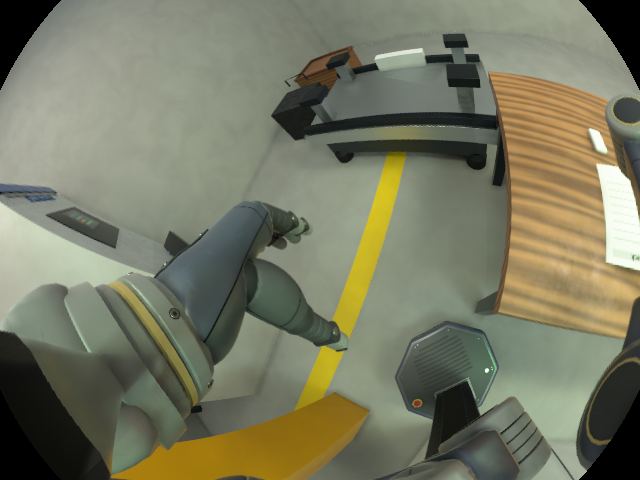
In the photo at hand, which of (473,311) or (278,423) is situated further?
(473,311)

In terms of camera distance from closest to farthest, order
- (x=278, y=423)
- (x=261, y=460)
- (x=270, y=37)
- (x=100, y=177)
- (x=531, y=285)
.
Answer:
(x=531, y=285) → (x=261, y=460) → (x=278, y=423) → (x=100, y=177) → (x=270, y=37)

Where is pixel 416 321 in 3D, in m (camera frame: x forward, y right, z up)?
(1.117, 0.575, -0.486)

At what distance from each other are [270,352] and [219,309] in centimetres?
178.7

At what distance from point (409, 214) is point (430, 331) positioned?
811 millimetres

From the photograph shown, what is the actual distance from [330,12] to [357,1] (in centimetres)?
57.1

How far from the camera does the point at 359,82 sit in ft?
5.074

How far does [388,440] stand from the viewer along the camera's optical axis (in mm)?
868

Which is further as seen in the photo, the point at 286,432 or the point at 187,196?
the point at 187,196

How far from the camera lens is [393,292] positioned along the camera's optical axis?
1.261m

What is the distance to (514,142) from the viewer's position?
16.41 inches

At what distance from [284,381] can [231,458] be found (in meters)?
1.090

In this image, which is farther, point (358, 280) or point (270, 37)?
point (270, 37)

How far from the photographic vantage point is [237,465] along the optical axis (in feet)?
1.224

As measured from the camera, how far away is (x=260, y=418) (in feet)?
4.508

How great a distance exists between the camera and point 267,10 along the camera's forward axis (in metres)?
1.897

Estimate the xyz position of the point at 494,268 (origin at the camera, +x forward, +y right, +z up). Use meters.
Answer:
(0.952, 1.029, -0.168)

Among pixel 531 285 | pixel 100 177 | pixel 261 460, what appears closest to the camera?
pixel 531 285

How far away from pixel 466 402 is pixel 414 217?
1.156 meters

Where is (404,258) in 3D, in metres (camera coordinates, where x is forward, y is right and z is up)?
(1.299, 0.546, -0.120)

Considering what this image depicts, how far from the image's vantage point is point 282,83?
2623mm

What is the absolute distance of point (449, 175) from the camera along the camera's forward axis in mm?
1295

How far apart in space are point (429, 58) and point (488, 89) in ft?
2.079
